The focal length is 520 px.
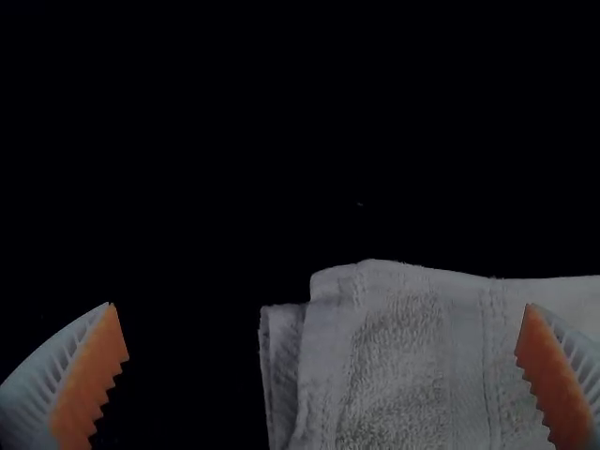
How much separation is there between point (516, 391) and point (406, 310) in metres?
0.059

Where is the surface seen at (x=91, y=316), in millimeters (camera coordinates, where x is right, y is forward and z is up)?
(-55, 108, -19)

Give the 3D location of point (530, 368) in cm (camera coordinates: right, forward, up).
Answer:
(5.1, 11.7, -3.4)

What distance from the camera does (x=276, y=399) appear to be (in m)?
0.193

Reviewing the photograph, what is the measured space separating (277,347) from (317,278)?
0.031m

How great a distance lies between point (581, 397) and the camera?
0.291ft

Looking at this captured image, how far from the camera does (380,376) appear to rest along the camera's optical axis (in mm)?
183

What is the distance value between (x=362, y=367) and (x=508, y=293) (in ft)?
0.254

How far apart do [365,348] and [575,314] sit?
103 mm

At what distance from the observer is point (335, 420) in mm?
173

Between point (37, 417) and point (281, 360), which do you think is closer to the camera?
point (37, 417)

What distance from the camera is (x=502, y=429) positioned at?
18.3cm

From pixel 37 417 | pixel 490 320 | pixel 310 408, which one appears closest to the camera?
pixel 37 417

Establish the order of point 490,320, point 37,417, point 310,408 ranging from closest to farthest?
point 37,417 → point 310,408 → point 490,320

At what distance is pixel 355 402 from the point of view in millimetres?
177

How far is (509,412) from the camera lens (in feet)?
0.612

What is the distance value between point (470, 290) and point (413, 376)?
0.047 m

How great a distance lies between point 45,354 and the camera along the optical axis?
9.3cm

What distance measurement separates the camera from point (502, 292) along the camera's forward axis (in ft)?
0.704

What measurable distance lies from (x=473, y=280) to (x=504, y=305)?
18 mm

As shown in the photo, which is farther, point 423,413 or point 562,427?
point 423,413

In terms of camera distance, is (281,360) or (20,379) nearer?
(20,379)

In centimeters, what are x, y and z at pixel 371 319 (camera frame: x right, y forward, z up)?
(1.7, 19.2, -3.2)
